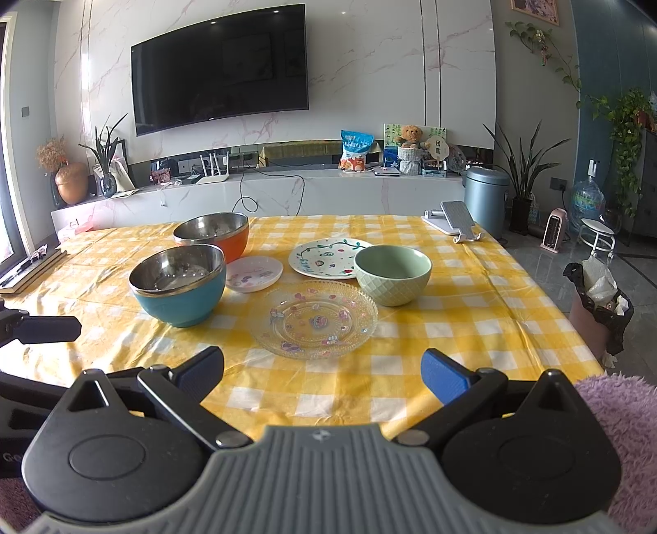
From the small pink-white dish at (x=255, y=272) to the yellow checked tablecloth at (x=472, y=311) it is 29.8 centimeters.
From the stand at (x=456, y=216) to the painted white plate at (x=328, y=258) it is 26.6 centimeters.
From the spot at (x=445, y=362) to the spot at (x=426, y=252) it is 40.4 centimeters.
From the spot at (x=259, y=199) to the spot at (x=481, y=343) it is 149.1 centimeters.
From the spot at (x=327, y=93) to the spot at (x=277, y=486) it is 181.3 centimeters.
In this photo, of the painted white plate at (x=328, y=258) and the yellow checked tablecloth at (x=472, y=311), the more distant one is the painted white plate.
